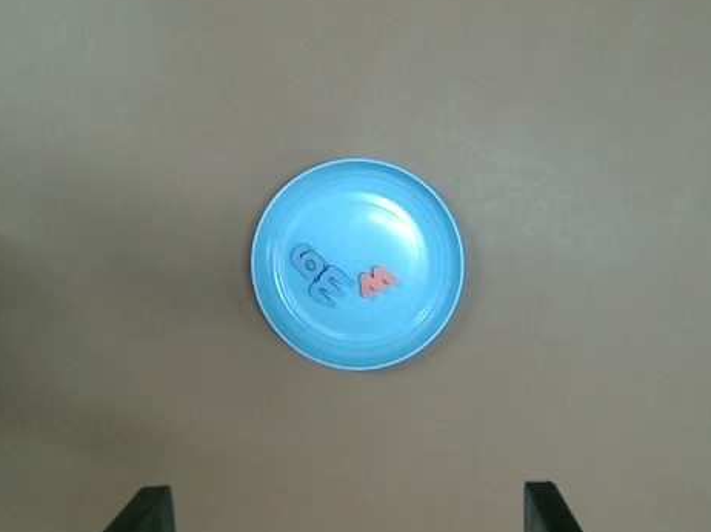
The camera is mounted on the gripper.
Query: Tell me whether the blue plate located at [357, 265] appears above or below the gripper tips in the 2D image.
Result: above
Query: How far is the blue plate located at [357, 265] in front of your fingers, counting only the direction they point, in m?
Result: about 0.41 m
